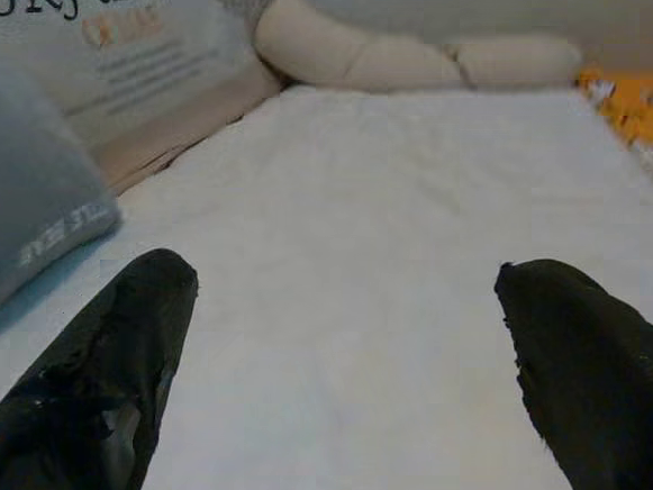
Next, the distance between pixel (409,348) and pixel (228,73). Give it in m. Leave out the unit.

0.757

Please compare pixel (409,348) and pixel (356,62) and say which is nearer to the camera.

pixel (409,348)

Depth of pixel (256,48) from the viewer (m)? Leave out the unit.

1.040

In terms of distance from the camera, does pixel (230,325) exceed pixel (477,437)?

yes

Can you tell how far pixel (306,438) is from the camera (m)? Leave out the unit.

0.310

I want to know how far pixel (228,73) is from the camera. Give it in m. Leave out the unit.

0.931

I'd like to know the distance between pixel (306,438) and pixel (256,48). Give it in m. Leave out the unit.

0.946

